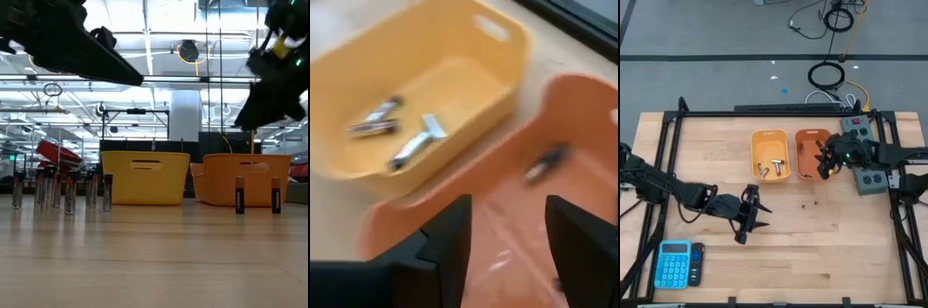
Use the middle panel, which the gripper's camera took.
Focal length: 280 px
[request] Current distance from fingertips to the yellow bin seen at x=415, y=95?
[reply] I estimate 9.3 inches.
